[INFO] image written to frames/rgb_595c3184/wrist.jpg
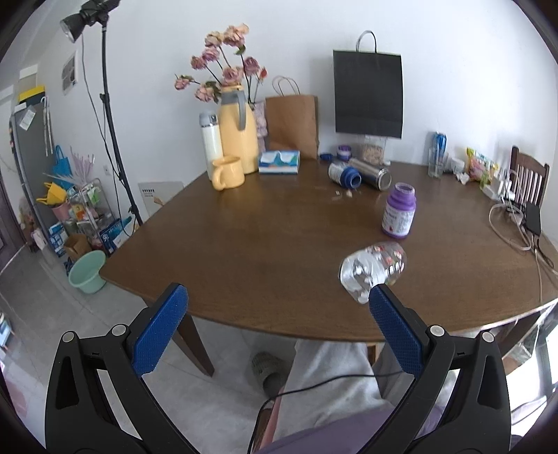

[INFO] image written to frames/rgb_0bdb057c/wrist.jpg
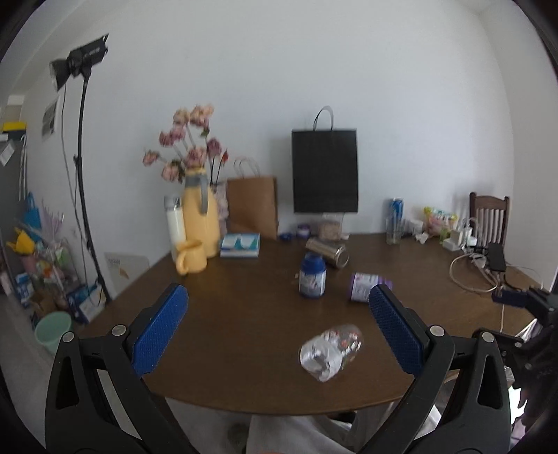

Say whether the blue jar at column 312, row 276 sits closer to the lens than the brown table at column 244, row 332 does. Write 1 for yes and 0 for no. 0
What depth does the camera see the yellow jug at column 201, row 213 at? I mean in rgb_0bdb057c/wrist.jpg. About 26.4 inches
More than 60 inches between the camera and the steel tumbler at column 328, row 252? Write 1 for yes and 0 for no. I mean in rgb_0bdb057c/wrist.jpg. 0
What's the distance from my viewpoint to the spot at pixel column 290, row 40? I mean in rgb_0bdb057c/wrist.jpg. About 28.9 inches
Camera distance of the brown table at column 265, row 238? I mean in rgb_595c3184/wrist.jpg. About 16.6 inches
